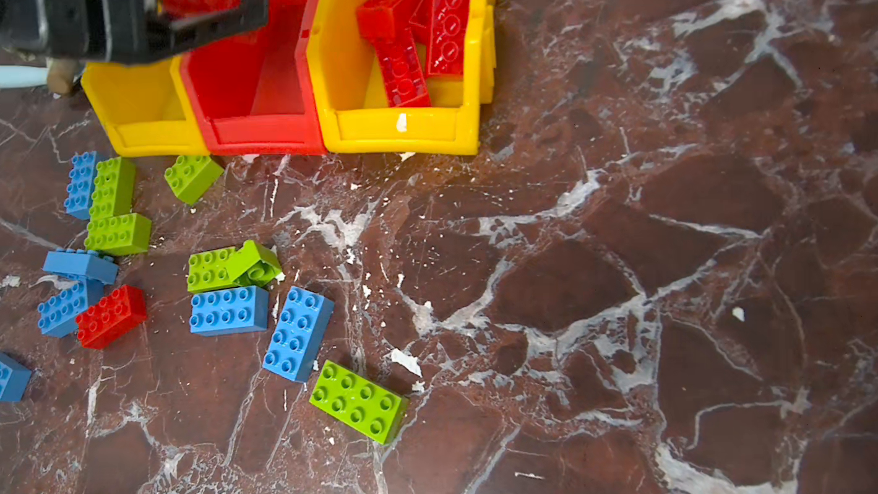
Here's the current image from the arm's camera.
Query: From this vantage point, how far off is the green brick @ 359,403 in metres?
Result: 0.290 m
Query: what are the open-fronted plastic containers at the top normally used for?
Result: sorting and storing small parts
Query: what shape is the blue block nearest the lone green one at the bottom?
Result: It's a rectangular block with round studs on top.
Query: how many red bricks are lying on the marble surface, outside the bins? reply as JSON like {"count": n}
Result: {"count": 1}
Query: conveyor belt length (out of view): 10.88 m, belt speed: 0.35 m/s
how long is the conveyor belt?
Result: The conveyor belt is 10.88 m long.
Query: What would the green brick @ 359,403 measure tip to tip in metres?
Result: 0.066 m
